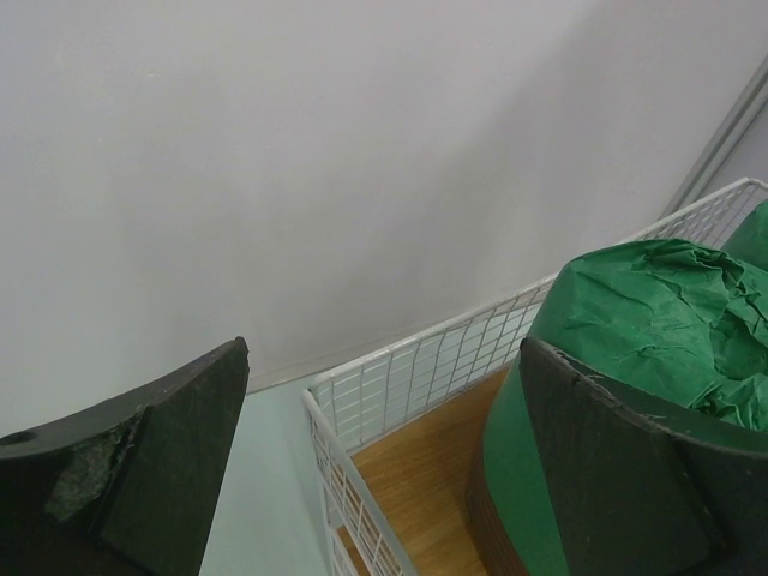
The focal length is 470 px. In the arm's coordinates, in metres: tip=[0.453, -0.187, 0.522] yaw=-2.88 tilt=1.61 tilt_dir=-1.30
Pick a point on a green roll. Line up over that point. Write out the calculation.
Green roll: at (665, 317)
Spot straight below the gripper: (373, 465)
Gap right in the image ≈ 0.076 m
Gap up in the image ≈ -0.008 m (as if seen from straight overhead; perspective puts the point's pixel above the landing spot)
Image right, in the arm's axes = (cos(yaw), sin(yaw)) = (cos(-2.88), sin(-2.88)) = (-0.966, -0.259)
Image up, in the arm's axes = (-sin(yaw), cos(yaw)) = (0.259, -0.966)
Move = gap right × image right + gap up × image up = 0.076 × (-0.966, -0.259) + (-0.008) × (0.259, -0.966) = (-0.075, -0.012) m
Goal = tip + move = (0.453, -0.187) + (-0.075, -0.012) = (0.378, -0.199) m
Length of the move = √((-0.075)² + (-0.012)²) = 0.076 m
Lined up before moving (within 0.02 m)? 0.076 ≥ 0.02, so no
